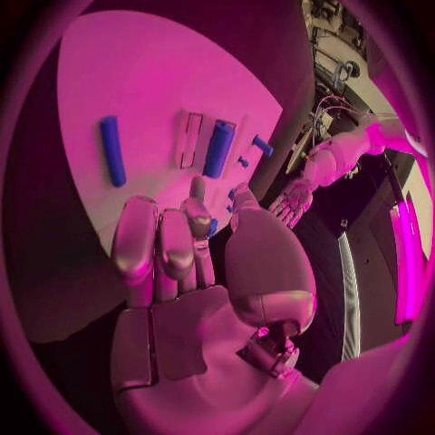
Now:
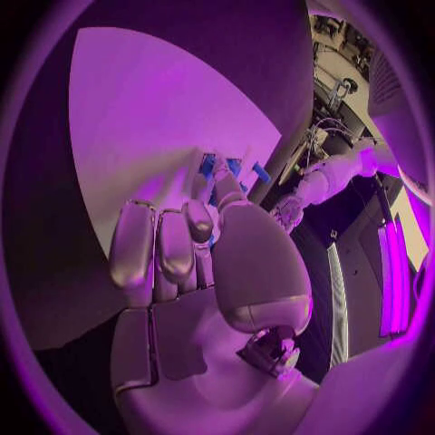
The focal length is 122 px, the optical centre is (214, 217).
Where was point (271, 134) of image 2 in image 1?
[273, 108]
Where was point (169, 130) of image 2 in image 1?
[152, 86]
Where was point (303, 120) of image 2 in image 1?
[305, 96]
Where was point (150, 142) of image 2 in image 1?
[133, 99]
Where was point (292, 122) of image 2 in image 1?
[293, 97]
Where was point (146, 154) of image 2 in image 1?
[129, 112]
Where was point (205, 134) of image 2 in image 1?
[192, 93]
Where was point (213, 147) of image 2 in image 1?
[203, 108]
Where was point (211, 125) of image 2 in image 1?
[198, 83]
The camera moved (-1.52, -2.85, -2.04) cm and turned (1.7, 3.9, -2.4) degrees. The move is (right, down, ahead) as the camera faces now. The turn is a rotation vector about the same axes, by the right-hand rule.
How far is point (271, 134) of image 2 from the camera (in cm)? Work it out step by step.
Match in image 1: (273, 108)
Lens distortion: too large to triangulate
Depth ≈ 23.4 cm
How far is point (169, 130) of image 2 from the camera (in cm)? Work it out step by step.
Match in image 1: (152, 86)
Lens distortion: too large to triangulate
Depth ≈ 9.3 cm
